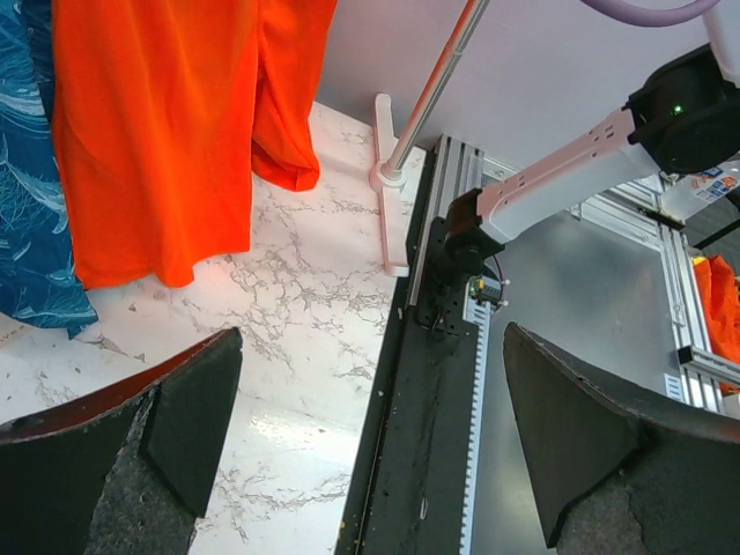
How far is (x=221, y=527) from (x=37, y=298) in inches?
10.89

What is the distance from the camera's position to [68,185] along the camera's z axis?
1.278 ft

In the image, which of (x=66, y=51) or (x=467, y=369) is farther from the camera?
(x=467, y=369)

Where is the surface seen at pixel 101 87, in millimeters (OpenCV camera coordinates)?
(-202, -141, 330)

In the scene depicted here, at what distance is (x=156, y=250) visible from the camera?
0.475 meters

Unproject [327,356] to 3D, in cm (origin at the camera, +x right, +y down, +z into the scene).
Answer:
(-6.2, 9.8, 57.3)

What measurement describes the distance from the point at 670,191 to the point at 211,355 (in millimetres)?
1103

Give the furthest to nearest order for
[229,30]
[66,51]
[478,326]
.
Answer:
1. [478,326]
2. [229,30]
3. [66,51]

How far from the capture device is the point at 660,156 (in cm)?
41.0

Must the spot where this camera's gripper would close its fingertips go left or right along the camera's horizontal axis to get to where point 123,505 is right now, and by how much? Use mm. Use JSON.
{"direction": "left", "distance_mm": 44}

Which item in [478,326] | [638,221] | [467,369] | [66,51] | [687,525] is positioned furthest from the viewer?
[638,221]

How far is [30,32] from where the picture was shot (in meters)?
0.280

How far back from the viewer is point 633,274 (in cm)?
85.6

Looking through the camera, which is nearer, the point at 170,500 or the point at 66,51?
the point at 170,500

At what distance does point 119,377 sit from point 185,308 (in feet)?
0.338

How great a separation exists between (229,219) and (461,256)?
298 millimetres

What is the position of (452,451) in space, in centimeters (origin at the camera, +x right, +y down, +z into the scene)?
(9.5, 21.6, 56.5)

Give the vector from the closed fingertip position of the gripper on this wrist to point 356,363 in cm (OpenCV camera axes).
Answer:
(-2.4, 9.0, 43.3)

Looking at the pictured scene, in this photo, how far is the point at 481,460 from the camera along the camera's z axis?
576 millimetres

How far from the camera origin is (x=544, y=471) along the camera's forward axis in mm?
114

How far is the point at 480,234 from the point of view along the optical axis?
56.3cm

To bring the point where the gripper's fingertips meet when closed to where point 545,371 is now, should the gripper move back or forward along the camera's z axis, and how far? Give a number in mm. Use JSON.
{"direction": "back", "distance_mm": 38}

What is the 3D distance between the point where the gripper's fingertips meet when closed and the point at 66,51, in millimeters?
304

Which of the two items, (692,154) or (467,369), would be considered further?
(467,369)

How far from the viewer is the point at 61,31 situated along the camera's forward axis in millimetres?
288

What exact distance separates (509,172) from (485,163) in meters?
0.055

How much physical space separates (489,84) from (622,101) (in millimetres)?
226
